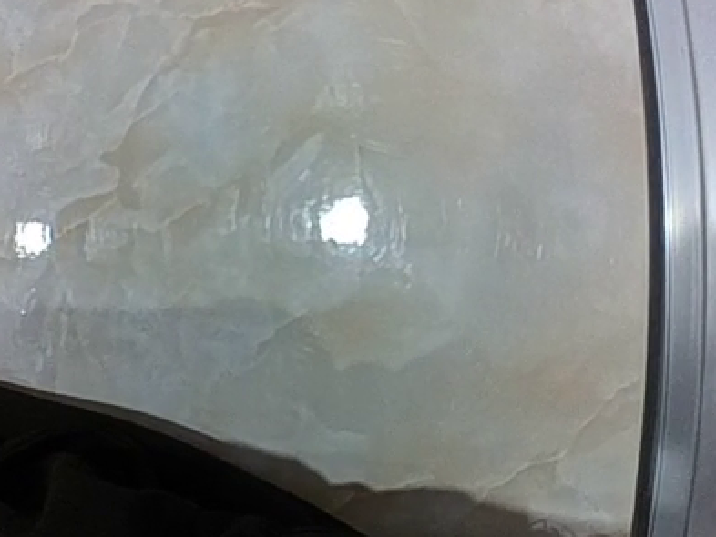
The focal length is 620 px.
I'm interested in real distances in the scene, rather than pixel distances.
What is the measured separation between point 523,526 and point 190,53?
0.136 m

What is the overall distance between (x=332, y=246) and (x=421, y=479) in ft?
0.179

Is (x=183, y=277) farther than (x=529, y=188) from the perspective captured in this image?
Yes

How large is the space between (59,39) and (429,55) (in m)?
0.107

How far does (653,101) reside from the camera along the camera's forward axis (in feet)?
0.386

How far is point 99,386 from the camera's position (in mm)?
153

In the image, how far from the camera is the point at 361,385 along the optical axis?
0.134 meters

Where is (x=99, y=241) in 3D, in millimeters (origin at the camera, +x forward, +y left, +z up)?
(152, 67, 7)

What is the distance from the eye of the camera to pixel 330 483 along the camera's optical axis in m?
0.136

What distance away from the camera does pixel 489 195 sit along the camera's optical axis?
0.414 ft

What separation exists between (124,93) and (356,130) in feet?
0.211

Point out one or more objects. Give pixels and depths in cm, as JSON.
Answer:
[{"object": "grey metal post", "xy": [709, 210], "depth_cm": 12.6}, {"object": "shiny marbled tabletop", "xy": [217, 119], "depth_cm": 14.3}]

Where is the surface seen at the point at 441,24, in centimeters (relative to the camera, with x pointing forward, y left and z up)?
(12.8, -1.8, 5.3)

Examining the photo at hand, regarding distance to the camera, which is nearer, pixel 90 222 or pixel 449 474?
pixel 449 474

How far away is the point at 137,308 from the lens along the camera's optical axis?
0.489 ft

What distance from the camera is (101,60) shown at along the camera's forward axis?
0.500ft

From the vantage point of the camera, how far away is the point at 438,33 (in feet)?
0.422
